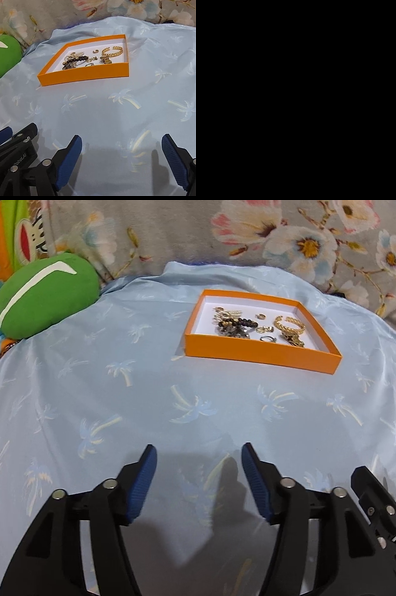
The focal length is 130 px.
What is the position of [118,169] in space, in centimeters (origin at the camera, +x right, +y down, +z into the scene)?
(1.9, 7.7, 11.7)

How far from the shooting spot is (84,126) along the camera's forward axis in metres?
0.172

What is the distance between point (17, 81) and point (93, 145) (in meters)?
0.362

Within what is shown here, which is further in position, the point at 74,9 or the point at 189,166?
the point at 74,9

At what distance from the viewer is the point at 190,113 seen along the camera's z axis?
14.4cm

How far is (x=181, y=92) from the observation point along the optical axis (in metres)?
0.177

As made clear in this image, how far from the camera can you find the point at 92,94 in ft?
0.723

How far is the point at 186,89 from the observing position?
0.588 feet

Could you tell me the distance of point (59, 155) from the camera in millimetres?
81

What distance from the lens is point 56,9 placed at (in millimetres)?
439

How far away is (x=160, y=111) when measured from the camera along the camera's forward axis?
0.529 feet

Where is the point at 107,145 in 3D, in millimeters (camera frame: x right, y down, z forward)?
(10, 57, 143)

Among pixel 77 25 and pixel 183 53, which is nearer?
pixel 183 53

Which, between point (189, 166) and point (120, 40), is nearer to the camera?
point (189, 166)

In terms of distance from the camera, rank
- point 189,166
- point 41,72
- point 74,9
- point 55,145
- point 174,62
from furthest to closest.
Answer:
1. point 74,9
2. point 41,72
3. point 174,62
4. point 55,145
5. point 189,166

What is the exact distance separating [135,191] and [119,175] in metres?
0.024

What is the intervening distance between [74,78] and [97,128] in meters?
0.130

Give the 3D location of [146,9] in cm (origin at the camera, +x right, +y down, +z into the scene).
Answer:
(18.2, -37.6, 40.5)

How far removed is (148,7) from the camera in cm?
39.5

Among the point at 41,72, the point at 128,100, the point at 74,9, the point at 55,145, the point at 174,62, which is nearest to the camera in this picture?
the point at 55,145

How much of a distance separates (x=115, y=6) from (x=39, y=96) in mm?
449

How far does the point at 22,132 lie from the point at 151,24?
523mm

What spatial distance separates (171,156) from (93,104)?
14.3cm
